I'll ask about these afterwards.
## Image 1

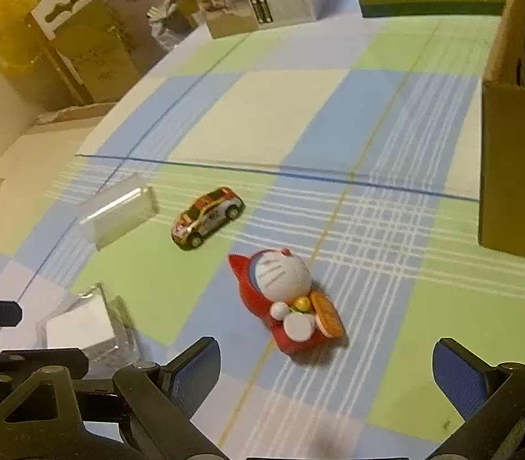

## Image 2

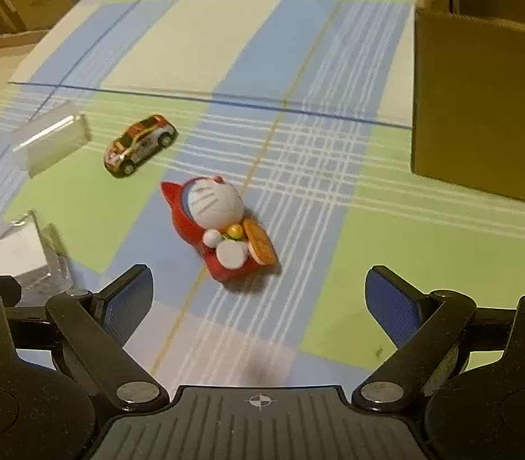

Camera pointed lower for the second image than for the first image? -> yes
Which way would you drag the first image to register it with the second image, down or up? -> up
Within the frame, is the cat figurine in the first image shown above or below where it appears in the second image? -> below
